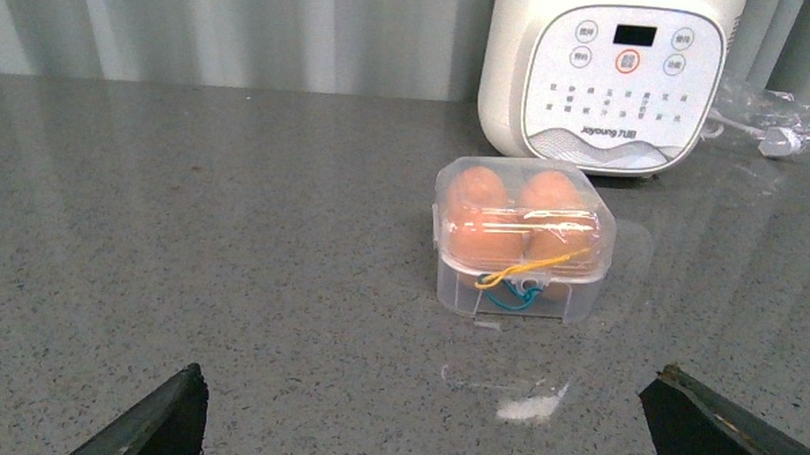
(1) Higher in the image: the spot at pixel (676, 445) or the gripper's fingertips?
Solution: The gripper's fingertips are higher in the image.
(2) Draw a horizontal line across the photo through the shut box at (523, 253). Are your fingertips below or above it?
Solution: The fingertips appear below the shut box at (523, 253) in the photo.
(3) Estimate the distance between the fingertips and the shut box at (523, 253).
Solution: It's 0.206 metres.
